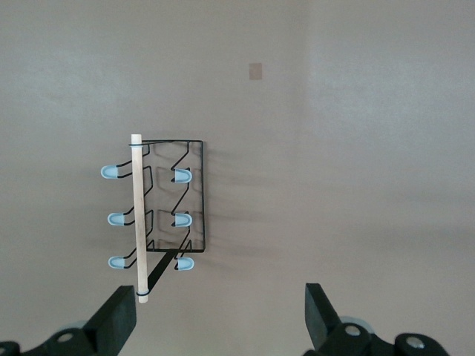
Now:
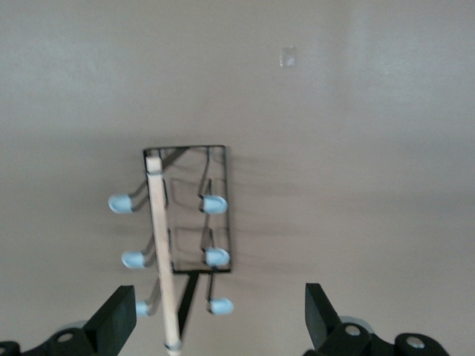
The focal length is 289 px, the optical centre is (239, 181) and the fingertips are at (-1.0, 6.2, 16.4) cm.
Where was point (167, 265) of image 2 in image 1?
[142, 222]
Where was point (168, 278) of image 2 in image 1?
[142, 232]
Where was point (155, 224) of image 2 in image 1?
[134, 186]
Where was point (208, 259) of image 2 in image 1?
[176, 220]
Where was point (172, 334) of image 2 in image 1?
[142, 282]
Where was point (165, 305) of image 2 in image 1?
[138, 256]
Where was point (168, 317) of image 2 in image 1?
[140, 267]
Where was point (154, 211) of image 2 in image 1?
[133, 175]
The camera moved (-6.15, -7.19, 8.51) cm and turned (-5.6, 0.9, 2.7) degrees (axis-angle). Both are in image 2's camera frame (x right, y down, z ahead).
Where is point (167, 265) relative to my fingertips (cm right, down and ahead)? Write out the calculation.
Match in image 1: (142, 222)
Lens distortion: small
Without the rotation = (142, 222) rotated by (5.6, -0.9, -2.7) degrees = (139, 198)
Shift in y = 198 - 265 = -67 px
Pixels from centre = 198 - 181 = 17 px
Depth = (focal length * move down - pixels from centre * move ahead) / shift = (289 * (-7.19) - 17 * 8.51) / (-67) = (-2077.91 - 144.67) / (-67) = -2222.58 / (-67) = 33.2 cm
Right of the camera: about -8.3 cm
Down from the camera: about 9.8 cm
From the fingertips = (right, down, depth) - fingertips = (-8.3, 9.8, 33.2) - (-1.0, 6.2, 16.4) = (-7.3, 3.6, 16.8) cm
Between the fingers? no
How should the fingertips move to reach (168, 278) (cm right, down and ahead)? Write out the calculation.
Match in image 1: (142, 232)
Lens distortion: small
Without the rotation = (142, 232) rotated by (5.6, -0.9, -2.7) degrees = (140, 208)
Shift in y = 208 - 278 = -70 px
Pixels from centre = 208 - 181 = 27 px
Depth = (focal length * move down - pixels from centre * move ahead) / shift = (289 * (-7.19) - 27 * 8.51) / (-70) = (-2077.91 - 229.77) / (-70) = -2307.68 / (-70) = 33.0 cm
Right of the camera: about -8.2 cm
Down from the camera: about 11.2 cm
From the fingertips = (right, down, depth) - fingertips = (-8.2, 11.2, 33.0) - (-1.0, 6.2, 16.4) = (-7.2, 5.0, 16.6) cm
Between the fingers? no
